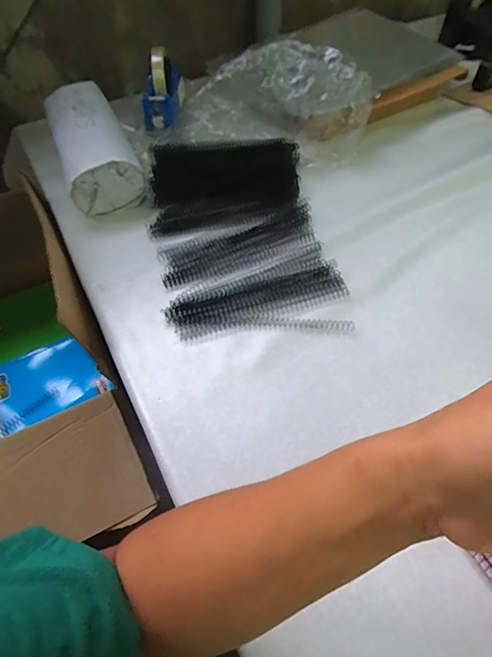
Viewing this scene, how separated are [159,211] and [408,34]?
78.0 centimetres

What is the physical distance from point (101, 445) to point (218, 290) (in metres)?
0.273

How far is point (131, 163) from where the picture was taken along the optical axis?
59.6cm

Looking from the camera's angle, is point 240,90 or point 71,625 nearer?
point 71,625

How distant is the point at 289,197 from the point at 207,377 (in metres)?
0.311

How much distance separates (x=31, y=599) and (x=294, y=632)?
0.219 m

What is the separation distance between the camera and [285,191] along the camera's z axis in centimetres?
62.0

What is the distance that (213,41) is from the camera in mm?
1066

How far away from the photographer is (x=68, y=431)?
1.868ft

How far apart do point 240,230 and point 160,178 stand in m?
0.159

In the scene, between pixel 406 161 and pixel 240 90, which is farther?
pixel 406 161

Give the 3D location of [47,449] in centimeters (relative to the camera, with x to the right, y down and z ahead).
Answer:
(-26.9, 16.4, 56.0)

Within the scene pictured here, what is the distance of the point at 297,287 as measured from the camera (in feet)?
1.764

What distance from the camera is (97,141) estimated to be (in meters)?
0.645

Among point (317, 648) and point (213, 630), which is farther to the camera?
point (317, 648)

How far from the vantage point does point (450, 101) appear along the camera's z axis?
0.808 meters

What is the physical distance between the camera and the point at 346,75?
614mm

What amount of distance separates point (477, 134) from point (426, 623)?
76.3 centimetres

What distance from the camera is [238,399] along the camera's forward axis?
1.490 feet

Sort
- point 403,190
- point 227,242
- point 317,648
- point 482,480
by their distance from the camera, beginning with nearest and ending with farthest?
point 482,480
point 317,648
point 227,242
point 403,190

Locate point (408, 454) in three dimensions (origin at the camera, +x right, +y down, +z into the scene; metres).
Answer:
(0.065, 0.051, 0.167)

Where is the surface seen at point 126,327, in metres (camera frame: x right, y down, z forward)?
(-0.149, -0.001, 0.517)

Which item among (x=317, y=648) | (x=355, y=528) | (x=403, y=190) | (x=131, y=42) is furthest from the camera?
(x=131, y=42)
